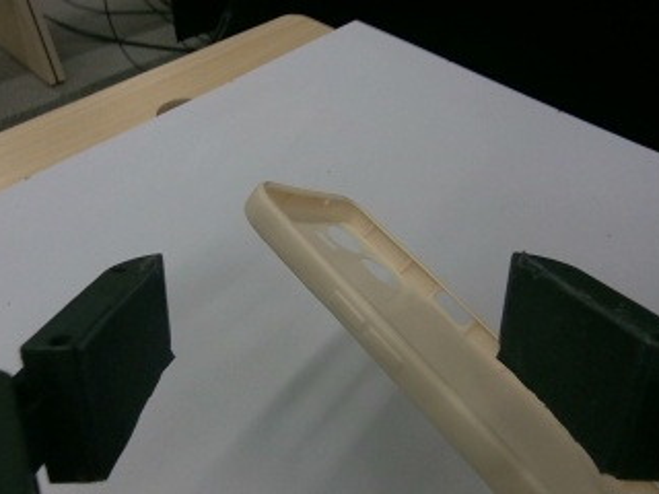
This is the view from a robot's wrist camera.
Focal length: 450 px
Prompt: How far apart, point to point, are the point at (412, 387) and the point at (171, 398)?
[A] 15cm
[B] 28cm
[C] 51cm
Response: A

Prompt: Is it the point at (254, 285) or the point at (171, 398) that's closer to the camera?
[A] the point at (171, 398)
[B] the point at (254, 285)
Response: A

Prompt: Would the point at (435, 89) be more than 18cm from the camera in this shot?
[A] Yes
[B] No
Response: A

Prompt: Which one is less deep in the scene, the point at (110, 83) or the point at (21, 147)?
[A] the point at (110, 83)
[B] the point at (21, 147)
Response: B

